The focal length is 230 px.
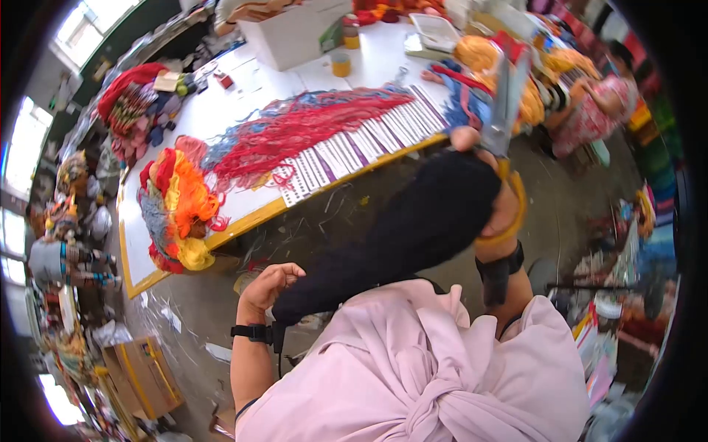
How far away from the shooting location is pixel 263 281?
37.1 centimetres

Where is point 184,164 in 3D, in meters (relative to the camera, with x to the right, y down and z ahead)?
(-0.660, -0.240, 0.731)

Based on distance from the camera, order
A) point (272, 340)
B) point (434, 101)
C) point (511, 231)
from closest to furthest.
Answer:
point (511, 231) < point (272, 340) < point (434, 101)

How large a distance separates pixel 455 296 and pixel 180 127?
1.396 meters

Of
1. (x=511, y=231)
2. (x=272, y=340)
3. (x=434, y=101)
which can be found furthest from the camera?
(x=434, y=101)

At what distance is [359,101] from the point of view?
76.5cm

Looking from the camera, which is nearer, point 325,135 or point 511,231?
point 511,231

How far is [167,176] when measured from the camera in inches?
25.74

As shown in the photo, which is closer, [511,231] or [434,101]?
[511,231]

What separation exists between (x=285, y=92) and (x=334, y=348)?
0.965m

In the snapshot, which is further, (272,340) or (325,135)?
(325,135)

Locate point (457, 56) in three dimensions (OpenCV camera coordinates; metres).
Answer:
(0.500, -0.750, 0.719)

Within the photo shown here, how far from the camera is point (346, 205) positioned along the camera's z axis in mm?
1356

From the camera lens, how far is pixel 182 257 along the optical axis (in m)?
0.666

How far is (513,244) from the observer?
236 millimetres

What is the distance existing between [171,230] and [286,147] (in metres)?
0.520

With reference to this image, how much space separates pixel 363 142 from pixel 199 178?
0.663 metres

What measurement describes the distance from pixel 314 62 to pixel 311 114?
356mm

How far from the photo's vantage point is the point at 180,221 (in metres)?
0.661

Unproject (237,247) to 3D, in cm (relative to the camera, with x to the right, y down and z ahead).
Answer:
(-73.2, 16.4, 139.2)

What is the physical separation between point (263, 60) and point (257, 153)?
0.587 m

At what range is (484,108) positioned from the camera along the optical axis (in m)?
0.725

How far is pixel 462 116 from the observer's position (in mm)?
721
